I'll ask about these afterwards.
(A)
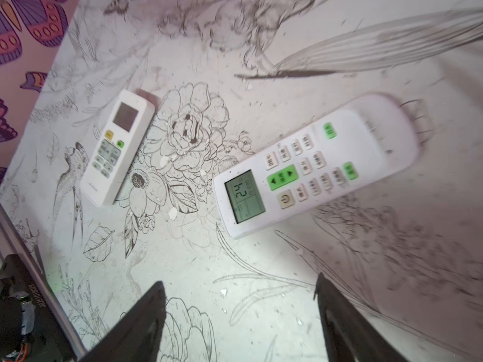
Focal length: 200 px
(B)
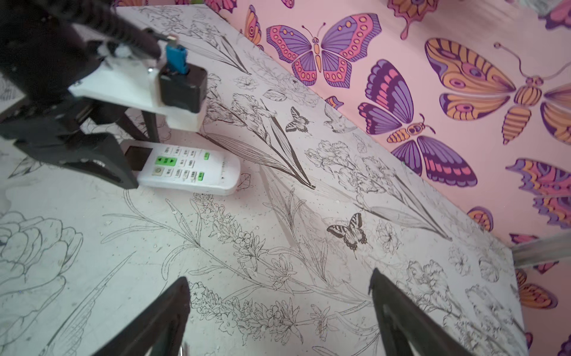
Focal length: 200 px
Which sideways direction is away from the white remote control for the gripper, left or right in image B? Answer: right
